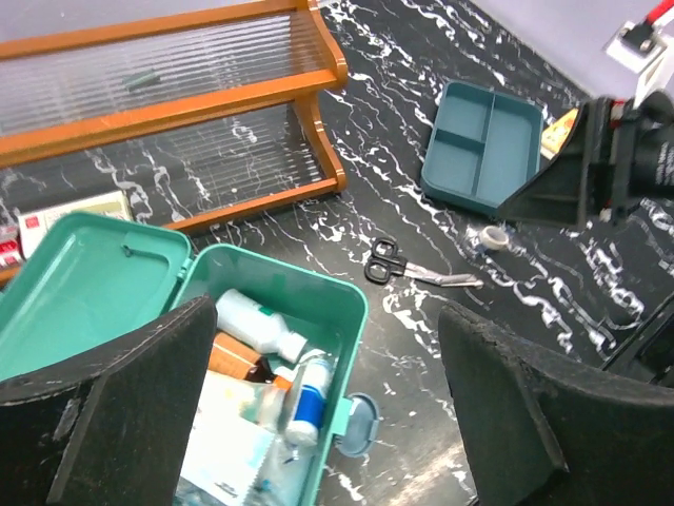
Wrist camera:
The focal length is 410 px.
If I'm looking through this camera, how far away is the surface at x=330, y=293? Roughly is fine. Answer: 15 inches
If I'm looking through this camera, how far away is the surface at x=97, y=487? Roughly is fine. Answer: 3 inches
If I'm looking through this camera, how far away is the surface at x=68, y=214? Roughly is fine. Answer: 16 inches
